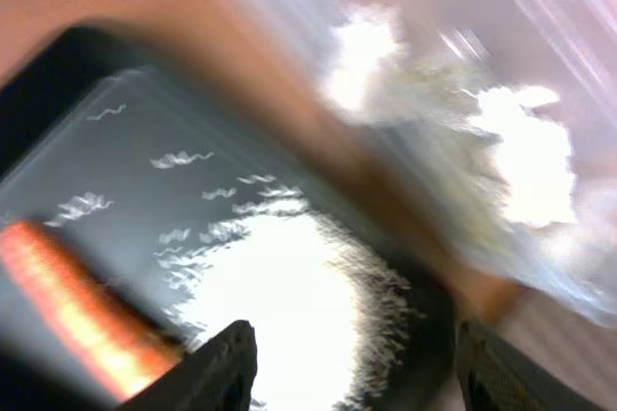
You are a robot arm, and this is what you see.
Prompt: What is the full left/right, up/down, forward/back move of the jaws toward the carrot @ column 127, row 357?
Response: left by 11.4 centimeters, then down by 8.0 centimeters, then forward by 6.3 centimeters

